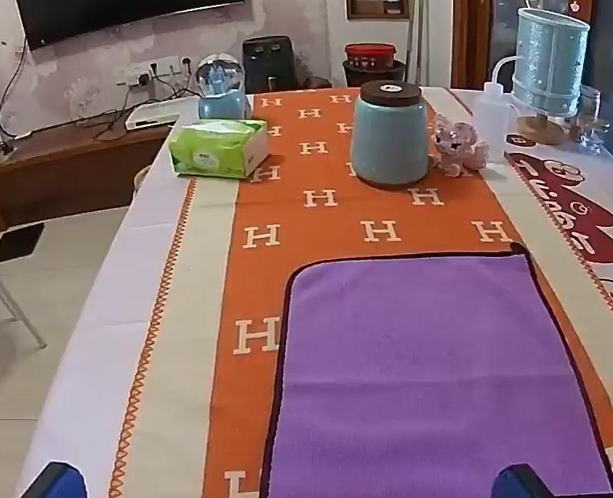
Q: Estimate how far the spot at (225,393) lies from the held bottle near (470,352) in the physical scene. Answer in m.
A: I can't tell, because I don't see any held bottle.
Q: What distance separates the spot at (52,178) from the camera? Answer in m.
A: Depth: 2.119 m.
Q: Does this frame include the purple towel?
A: Yes
